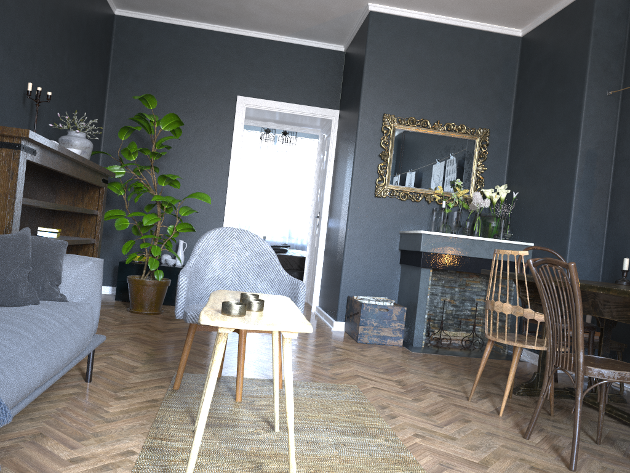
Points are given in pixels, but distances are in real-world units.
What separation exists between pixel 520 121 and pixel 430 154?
2.91 feet

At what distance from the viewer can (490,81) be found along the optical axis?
17.0 feet

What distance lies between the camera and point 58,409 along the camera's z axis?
219 cm

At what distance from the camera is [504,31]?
518 cm

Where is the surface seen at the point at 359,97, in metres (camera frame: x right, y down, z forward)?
(0.41, -1.37, 5.06)

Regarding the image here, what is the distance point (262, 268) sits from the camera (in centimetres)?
293

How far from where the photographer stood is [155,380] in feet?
9.02

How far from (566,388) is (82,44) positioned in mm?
4694

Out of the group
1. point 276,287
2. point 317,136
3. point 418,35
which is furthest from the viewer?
point 317,136

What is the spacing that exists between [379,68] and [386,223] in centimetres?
144

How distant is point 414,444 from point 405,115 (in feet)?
11.5

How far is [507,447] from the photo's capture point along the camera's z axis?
2318 millimetres

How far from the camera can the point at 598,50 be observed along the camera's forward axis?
13.6 ft

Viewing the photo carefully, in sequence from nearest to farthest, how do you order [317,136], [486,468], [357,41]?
[486,468] < [357,41] < [317,136]

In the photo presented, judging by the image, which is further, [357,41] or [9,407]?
[357,41]

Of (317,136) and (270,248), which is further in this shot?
(317,136)

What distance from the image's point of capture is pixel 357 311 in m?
4.56

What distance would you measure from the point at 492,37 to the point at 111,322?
4.25m

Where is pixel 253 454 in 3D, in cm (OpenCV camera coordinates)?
(-22, 74, 194)

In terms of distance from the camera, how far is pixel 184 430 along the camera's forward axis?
2101 mm

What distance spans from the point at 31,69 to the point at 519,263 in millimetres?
3599

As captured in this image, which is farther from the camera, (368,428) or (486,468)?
(368,428)

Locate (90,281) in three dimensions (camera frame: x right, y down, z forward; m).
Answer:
(-1.02, 0.17, 2.49)
